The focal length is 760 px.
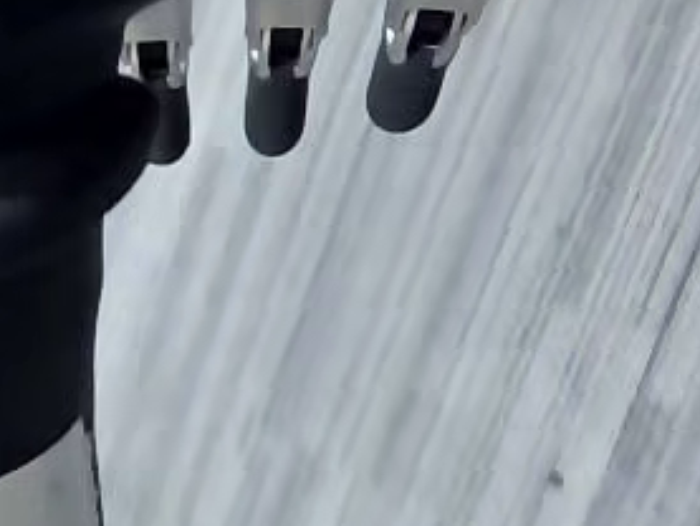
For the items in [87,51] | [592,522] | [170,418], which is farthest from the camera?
[170,418]

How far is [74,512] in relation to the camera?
70mm

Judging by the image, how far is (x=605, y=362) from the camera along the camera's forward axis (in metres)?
0.626

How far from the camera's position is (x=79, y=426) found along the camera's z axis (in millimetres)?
69

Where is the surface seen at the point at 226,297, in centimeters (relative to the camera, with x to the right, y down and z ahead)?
(-13.1, 3.6, 80.9)

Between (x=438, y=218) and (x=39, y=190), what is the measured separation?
0.663 m

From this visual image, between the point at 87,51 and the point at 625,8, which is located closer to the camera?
the point at 87,51

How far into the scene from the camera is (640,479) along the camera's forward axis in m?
0.602

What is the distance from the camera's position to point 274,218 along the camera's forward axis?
79.6 centimetres

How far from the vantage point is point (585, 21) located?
0.682m

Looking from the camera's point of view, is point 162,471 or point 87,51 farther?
point 162,471

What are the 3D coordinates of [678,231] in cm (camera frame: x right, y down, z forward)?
(22.7, -2.1, 62.3)

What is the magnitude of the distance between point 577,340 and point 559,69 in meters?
0.219

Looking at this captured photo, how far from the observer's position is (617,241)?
63.8 centimetres

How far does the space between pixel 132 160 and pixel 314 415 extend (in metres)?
0.694

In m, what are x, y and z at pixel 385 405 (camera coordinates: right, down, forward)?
(0.029, 0.128, 0.704)

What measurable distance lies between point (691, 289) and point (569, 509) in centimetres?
18.0

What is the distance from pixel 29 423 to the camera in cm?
6.1

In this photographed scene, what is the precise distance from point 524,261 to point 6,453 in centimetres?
62.8

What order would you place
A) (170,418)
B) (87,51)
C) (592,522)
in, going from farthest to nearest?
(170,418) > (592,522) > (87,51)

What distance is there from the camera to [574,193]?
65.8 cm

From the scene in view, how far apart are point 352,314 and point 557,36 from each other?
0.934 ft
